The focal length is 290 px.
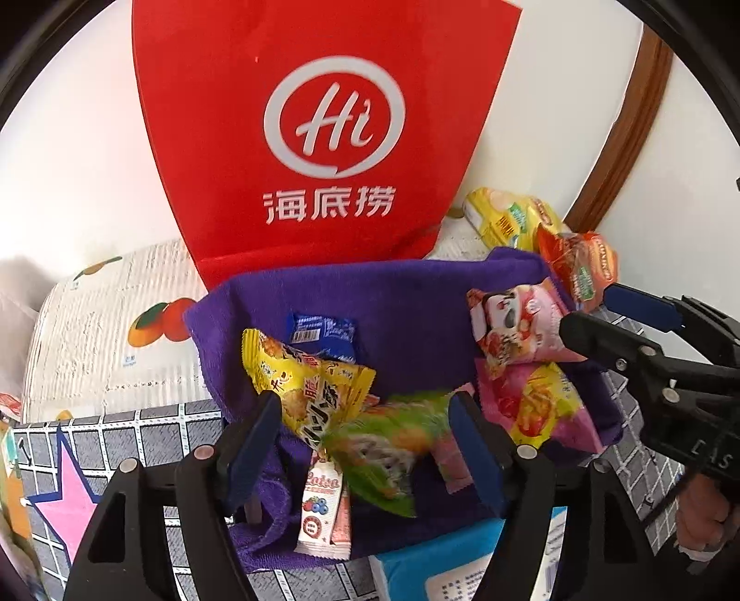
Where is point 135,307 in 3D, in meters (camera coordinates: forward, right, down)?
(0.218, -0.231, -0.014)

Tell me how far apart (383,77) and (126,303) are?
301 millimetres

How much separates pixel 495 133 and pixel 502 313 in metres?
0.283

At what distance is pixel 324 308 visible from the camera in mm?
228

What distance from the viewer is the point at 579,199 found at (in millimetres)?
447

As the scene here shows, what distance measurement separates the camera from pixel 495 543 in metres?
0.107

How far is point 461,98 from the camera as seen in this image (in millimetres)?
135

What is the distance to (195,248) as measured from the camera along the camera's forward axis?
7.26 inches

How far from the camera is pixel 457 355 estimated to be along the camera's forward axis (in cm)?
23.2

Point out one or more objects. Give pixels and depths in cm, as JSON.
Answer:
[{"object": "blurred green packet", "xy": [389, 444], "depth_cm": 14.9}, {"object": "blue packet", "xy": [324, 328], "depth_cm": 21.2}, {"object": "red paper bag", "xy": [324, 130], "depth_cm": 13.8}, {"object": "yellow packet", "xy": [305, 384], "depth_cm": 15.1}, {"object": "purple cloth", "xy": [407, 296], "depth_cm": 24.7}]

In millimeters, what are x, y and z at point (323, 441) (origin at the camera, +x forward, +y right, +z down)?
(147, -23, 67)

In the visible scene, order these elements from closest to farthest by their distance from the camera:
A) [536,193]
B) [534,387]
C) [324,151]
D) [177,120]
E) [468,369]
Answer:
[177,120] < [324,151] < [534,387] < [468,369] < [536,193]

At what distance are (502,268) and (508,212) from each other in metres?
0.092

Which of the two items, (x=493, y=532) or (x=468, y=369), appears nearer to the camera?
(x=493, y=532)

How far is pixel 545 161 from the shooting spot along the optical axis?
349 millimetres

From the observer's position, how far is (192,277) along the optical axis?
24.9cm

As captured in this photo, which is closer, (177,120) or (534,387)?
(177,120)

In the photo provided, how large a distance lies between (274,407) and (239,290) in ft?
0.445
